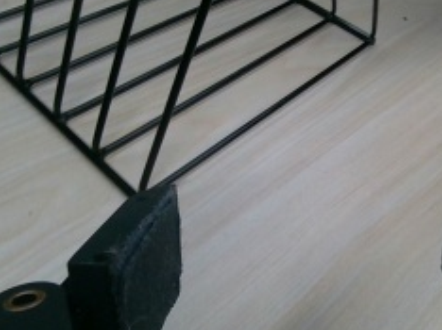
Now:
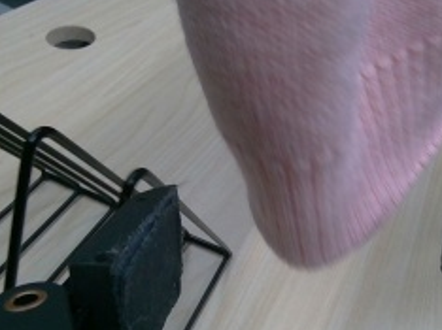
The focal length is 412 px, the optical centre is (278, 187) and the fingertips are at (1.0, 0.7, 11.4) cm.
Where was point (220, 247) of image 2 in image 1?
[368, 35]
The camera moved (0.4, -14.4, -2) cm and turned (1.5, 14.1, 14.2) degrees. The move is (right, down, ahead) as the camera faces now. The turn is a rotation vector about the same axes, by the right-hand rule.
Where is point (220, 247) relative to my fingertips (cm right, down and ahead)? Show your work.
In image 1: (368, 35)
Lens distortion: small
Without the rotation = (368, 35) rotated by (-1.5, -14.1, -14.2) degrees = (228, 44)
Parallax in y = 44 - 247 = -203 px
Pixels from centre = 44 - 187 = -143 px
Depth = (focal length * move down - pixels from centre * move ahead) / parallax = (412 * (-14.4) - (-143) * (-2)) / (-203) = (-5932.8 - 286) / (-203) = -6218.8 / (-203) = 30.6 cm
Right of the camera = (x - centre x) * depth / focal length = (220 - 278) * 30.6 / 412 = -4.3 cm
Down from the camera = (y - centre y) * depth / focal length = (247 - 187) * 30.6 / 412 = 4.5 cm
Offset = (right, down, depth) - fingertips = (-4.3, 4.5, 30.6) - (1.0, 0.7, 11.4) = (-5.3, 3.8, 19.2) cm
Between the fingers? no
